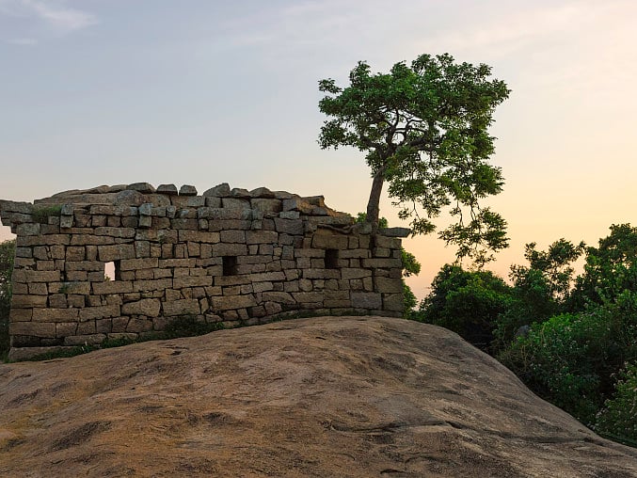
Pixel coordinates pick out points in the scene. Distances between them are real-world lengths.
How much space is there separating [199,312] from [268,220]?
9.16 feet

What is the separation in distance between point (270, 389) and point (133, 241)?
288 inches

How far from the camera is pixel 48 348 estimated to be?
13.0m

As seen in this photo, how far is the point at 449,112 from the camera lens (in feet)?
56.6

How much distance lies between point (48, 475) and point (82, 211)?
8915 millimetres

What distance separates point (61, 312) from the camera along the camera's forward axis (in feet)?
43.1

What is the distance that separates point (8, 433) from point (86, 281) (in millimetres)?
6438

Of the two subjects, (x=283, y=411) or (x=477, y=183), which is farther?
(x=477, y=183)

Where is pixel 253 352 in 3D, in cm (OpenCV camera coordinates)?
(-97, 169, 936)

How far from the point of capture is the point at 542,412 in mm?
8958

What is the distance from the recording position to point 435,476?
5532mm

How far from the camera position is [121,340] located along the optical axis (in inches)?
529

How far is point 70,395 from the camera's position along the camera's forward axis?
8.65m

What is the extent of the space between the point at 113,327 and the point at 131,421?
24.4ft

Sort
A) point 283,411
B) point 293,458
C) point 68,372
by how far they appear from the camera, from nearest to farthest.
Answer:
point 293,458
point 283,411
point 68,372

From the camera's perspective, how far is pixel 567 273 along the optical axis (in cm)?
1928

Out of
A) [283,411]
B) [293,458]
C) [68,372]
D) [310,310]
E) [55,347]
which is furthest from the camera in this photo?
[310,310]

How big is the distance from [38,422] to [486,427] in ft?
17.8

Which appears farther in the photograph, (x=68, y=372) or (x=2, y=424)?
(x=68, y=372)

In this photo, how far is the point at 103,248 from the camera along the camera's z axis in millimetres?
13514

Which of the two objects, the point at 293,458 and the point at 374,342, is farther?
the point at 374,342

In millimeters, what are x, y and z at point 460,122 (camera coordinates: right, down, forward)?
(3789, -3100, 16812)

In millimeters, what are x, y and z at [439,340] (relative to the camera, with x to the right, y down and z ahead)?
(2267, 1891, 11772)
